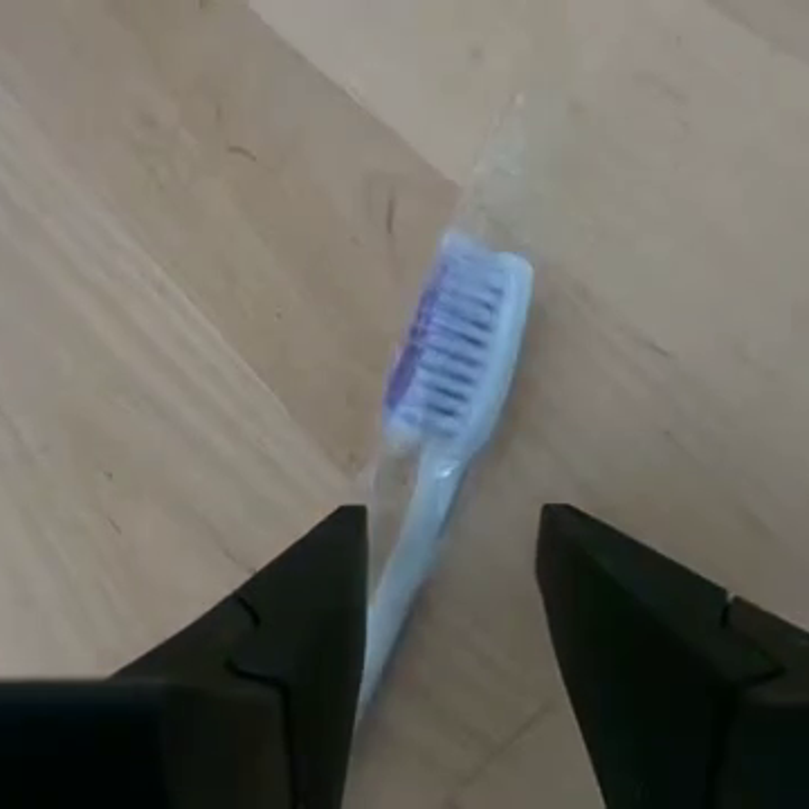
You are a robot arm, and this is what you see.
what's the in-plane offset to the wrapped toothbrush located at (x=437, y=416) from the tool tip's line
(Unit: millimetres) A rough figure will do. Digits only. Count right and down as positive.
[-3, -18]

